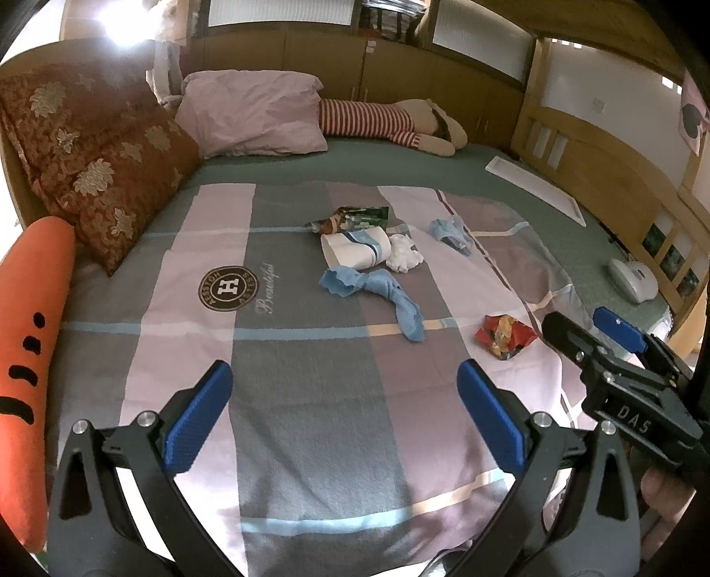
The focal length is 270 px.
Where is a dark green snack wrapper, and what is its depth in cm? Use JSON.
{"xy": [355, 218], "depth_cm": 41.8}
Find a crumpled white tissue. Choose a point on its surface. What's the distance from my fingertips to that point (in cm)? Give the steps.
Where the fingertips would meet: at (343, 357), depth ≈ 13.1 cm
Crumpled white tissue: at (404, 257), depth ≈ 38.8 cm
Ahead = object depth - fingertip depth = 38.8 - 13.1 = 25.7 cm
Right of the fingertips ≈ 8.7 cm
Down from the fingertips ≈ -7.6 cm
Total distance = √(ahead² + right² + down²) = √(25.7² + 8.7² + (-7.6)²) = 28.2 cm
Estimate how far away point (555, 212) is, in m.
0.765
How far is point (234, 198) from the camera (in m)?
0.499
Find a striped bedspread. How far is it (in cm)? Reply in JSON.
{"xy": [292, 355], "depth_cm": 28.1}
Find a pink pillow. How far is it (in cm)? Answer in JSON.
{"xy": [252, 116], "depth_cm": 65.9}
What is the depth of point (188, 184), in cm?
53.2
